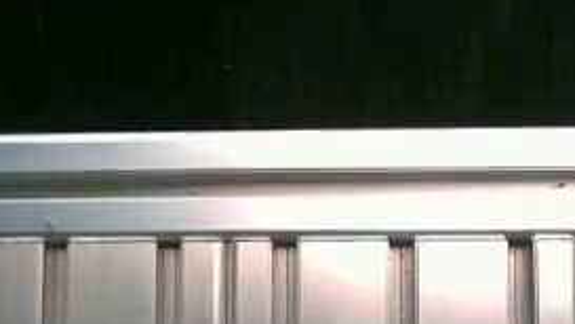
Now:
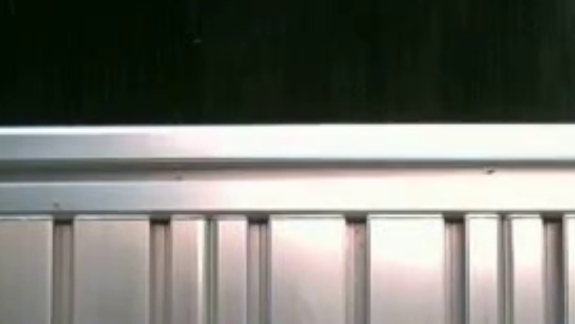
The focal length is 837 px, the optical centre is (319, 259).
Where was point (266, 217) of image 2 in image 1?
[294, 239]
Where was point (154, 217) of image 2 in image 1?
[162, 239]
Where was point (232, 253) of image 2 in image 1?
[254, 282]
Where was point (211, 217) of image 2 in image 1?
[229, 239]
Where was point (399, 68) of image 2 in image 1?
[438, 93]
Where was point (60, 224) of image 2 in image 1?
[52, 247]
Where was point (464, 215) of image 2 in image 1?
[532, 236]
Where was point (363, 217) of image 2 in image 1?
[410, 239]
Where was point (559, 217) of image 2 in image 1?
out of view
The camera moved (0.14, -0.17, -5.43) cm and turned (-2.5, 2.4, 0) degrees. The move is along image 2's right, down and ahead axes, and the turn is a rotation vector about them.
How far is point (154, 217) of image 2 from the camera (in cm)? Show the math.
In image 1: (162, 239)
Lens distortion: small
Without the rotation = (162, 239) rotated by (2.5, -2.4, 0) degrees = (125, 202)
Shift in x = 125 − 154 = -29 px
Pixels from centre = 125 − 319 = -194 px
Depth = (focal length × move right − pixels from centre × move ahead) / shift = (837 × 0.14 − (-194) × (-5.43)) / (-29) = (117.18 − 1053.42) / (-29) = -936.24 / (-29) = 32.3 cm
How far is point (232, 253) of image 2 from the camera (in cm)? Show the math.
In image 1: (254, 282)
Lens distortion: small
Without the rotation = (254, 282) rotated by (2.5, -2.4, 0) degrees = (219, 245)
Shift in x = 219 − 232 = -13 px
Pixels from centre = 219 − 319 = -100 px
Depth = (focal length × move right − pixels from centre × move ahead) / shift = (837 × 0.14 − (-100) × (-5.43)) / (-13) = (117.18 − 543) / (-13) = -425.82 / (-13) = 32.8 cm
